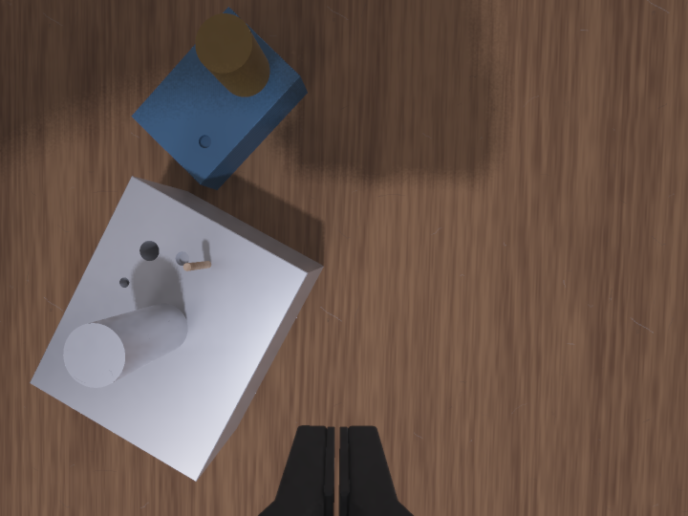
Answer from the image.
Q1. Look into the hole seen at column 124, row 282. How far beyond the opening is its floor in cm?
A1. 0.7cm

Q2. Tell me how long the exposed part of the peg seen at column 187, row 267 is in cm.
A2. 2.7cm

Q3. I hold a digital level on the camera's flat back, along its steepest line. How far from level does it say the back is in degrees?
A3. 5 deg

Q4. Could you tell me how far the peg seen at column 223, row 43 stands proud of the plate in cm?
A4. 3.9cm

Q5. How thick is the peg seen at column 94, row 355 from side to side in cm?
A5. 2.9cm

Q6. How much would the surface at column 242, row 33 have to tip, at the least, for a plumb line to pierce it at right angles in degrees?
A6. 0 deg

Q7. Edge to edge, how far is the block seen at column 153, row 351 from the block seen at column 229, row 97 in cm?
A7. 1.2cm

